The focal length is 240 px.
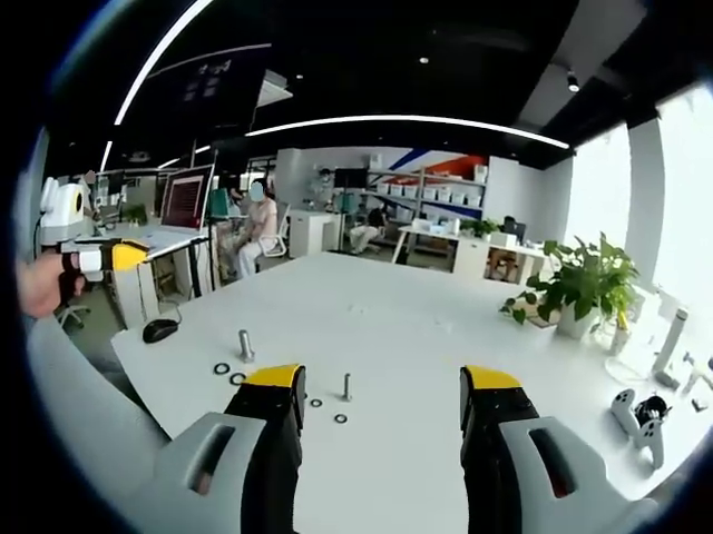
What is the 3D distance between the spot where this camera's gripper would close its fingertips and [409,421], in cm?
26.5

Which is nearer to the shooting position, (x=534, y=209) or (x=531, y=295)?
(x=531, y=295)

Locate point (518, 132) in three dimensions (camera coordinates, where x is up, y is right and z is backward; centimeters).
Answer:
(216.0, 231.8, -289.7)

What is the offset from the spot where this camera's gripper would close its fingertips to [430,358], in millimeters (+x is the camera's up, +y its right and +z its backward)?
(-150, 106, -350)

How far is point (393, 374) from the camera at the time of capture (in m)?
0.421

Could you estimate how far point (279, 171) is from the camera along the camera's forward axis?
6188 mm

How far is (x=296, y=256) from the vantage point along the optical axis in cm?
385.2

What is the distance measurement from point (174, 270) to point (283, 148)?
18.818 feet

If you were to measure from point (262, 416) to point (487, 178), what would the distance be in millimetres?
5647

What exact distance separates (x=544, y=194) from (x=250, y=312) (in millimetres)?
5747

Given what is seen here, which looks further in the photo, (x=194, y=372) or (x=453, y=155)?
(x=453, y=155)

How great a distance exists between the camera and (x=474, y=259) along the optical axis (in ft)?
9.338

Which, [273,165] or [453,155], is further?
[273,165]

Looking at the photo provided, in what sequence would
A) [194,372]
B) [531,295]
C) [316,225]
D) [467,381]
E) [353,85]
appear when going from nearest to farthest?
[467,381]
[194,372]
[531,295]
[353,85]
[316,225]

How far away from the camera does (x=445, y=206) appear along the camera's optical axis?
5.227 m

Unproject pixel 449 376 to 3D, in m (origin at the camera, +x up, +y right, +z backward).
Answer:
(-0.225, 0.146, -0.421)

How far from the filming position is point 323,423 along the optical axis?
288 millimetres

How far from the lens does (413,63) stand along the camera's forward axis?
209.6 centimetres

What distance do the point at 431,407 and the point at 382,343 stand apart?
21.1cm

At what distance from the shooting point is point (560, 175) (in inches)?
130.56

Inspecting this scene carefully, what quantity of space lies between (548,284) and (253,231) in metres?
2.522

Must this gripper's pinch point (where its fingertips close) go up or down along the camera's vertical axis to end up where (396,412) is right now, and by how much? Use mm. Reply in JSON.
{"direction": "down", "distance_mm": 183}

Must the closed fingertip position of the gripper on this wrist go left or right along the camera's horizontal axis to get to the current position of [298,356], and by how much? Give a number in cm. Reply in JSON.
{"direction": "left", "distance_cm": 17.1}

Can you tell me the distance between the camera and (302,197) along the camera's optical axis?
6.308 meters

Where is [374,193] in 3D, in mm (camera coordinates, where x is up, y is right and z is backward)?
(1821, -47, -5800)

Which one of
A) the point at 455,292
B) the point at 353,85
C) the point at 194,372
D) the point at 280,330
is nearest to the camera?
the point at 194,372

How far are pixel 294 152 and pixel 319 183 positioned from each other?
1.325 metres
